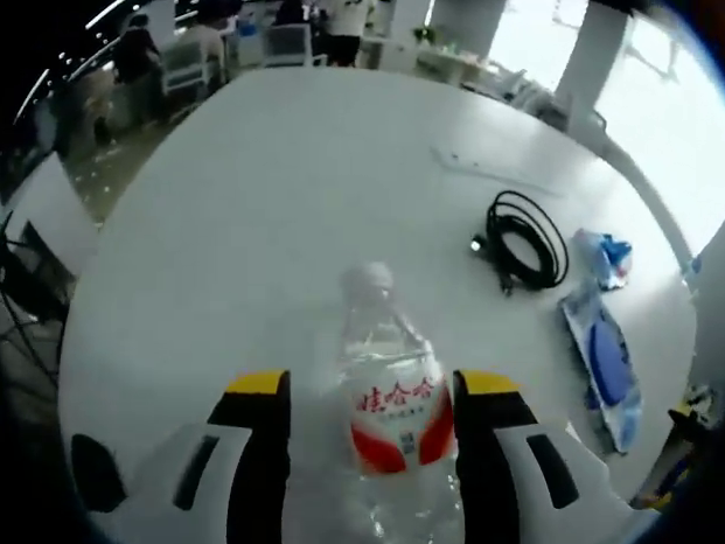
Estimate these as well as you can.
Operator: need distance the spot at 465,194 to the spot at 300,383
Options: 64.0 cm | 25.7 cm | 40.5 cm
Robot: 25.7 cm
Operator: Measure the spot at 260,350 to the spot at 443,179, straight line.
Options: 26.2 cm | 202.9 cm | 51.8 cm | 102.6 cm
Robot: 26.2 cm
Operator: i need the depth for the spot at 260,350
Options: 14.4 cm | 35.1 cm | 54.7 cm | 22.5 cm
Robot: 14.4 cm
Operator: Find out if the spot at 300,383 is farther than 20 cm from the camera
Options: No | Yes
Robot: No
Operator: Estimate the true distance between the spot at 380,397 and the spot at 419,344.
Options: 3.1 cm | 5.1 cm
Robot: 3.1 cm
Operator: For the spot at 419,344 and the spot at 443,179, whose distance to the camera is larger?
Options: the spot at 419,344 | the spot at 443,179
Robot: the spot at 443,179
